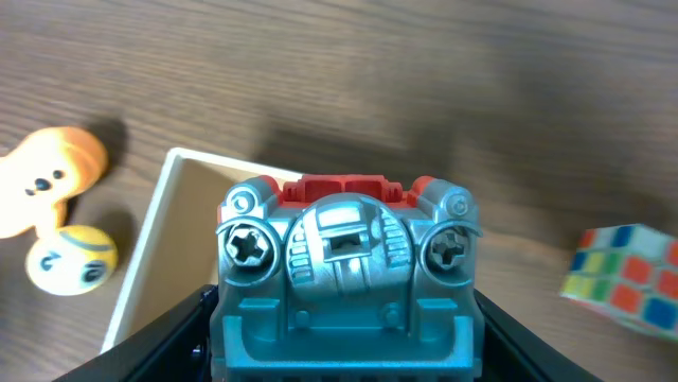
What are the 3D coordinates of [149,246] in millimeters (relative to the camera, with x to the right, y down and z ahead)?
(-113, 35, 208)

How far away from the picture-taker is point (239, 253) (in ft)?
0.230

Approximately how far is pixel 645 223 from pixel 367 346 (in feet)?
1.003

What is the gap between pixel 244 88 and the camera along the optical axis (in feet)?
1.092

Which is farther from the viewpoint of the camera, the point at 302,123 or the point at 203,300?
the point at 302,123

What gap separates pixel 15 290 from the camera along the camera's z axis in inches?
12.69

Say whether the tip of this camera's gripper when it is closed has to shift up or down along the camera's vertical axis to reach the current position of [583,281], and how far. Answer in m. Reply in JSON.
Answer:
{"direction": "down", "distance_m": 0.029}

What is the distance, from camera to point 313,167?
30.8 cm

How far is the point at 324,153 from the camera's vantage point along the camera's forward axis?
309mm

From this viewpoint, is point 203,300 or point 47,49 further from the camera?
point 47,49

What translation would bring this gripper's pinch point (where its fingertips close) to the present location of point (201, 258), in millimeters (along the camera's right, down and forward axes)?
(-107, 20, 180)

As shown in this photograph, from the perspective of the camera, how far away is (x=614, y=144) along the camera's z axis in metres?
0.279

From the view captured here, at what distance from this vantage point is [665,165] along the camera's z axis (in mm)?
271

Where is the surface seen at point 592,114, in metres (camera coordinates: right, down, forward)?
(0.216, -0.063, 0.286)

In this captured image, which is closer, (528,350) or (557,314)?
(528,350)

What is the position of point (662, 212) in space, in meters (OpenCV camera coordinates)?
(0.254, 0.018, 0.264)

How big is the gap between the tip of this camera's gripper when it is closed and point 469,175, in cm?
22.9

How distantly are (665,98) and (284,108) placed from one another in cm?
32.3

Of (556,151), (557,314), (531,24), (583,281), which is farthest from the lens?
(531,24)

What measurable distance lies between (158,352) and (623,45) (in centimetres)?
39.6

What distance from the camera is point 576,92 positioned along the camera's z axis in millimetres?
291

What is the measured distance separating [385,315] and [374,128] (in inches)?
9.84

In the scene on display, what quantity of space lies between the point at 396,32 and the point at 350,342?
12.45 inches

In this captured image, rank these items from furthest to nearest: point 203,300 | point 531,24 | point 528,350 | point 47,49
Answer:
point 47,49 → point 531,24 → point 203,300 → point 528,350

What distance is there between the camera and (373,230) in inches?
2.76

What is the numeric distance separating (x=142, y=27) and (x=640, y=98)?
476 millimetres

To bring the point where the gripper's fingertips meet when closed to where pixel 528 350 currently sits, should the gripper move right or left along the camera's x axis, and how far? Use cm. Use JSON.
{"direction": "right", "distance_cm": 3.5}
